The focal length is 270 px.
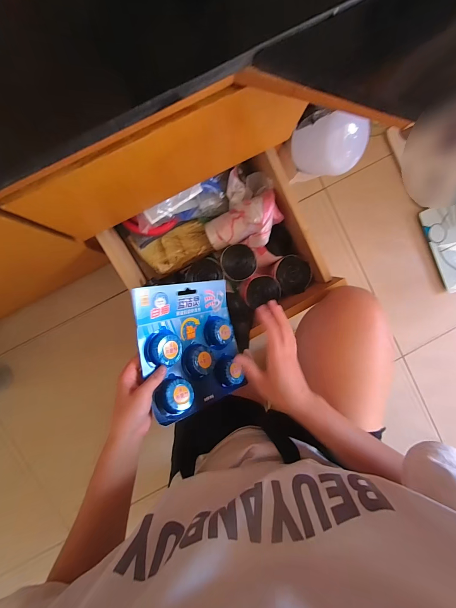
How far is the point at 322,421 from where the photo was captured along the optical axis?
0.396 metres

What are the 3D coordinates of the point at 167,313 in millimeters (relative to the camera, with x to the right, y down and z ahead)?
(-101, 15, 446)

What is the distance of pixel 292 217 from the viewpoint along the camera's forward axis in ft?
1.842

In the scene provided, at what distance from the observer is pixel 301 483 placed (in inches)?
10.79

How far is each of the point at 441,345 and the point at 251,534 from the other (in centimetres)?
139.0

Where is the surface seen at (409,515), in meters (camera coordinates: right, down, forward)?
(0.145, 0.169, 0.215)

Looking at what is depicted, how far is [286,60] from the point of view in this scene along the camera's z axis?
0.669 m

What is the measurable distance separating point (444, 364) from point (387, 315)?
659mm

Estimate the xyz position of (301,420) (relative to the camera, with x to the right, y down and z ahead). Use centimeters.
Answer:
(11.1, 17.5, 40.3)

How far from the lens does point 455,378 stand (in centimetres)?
122.7

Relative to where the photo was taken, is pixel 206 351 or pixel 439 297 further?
pixel 439 297

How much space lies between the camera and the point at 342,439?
384 mm

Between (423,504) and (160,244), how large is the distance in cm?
61.0

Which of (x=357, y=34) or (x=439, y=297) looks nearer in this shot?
(x=357, y=34)

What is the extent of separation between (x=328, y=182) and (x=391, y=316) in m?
0.475

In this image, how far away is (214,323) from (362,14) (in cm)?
75.6

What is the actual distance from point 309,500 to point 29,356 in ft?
3.225

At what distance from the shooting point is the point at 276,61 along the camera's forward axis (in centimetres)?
66.9

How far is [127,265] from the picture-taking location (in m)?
0.536

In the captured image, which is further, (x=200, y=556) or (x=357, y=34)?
(x=357, y=34)

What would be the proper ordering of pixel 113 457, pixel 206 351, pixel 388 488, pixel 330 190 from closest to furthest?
1. pixel 388 488
2. pixel 113 457
3. pixel 206 351
4. pixel 330 190

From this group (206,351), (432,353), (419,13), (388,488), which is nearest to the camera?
(388,488)

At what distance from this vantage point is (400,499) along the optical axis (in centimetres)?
23.3
